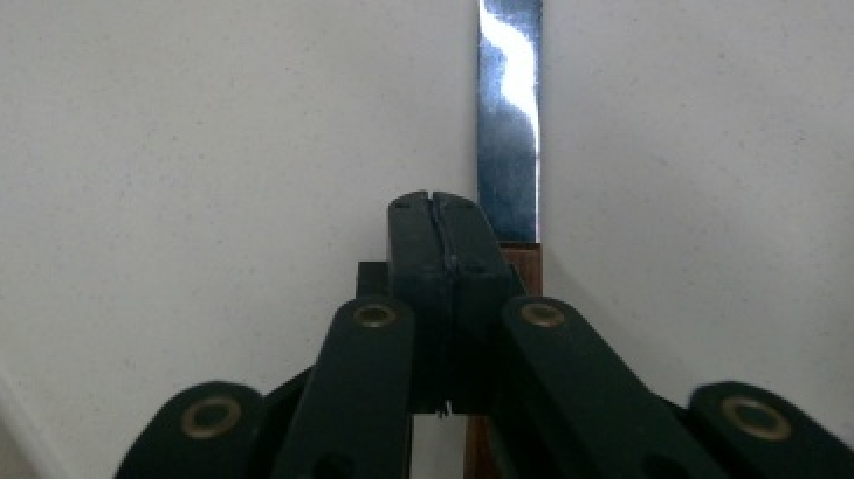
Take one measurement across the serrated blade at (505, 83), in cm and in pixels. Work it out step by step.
True size ≈ 1.4 cm
Edge pixels: (477, 83), (538, 84)
Size in the image = sqrt((538 - 477)^2 + (84 - 83)^2) = 61 px
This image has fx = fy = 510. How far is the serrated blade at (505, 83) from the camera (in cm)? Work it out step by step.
Distance from the camera = focal length * true size / size in the image = 510 * 1.4 / 61 = 11.7 cm
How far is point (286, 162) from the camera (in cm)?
12.2
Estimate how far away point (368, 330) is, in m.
0.067
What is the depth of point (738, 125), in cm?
11.1
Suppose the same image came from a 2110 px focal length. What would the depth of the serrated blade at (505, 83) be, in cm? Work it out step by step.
Distance from the camera = focal length * true size / size in the image = 2110 * 1.4 / 61 = 48.4 cm
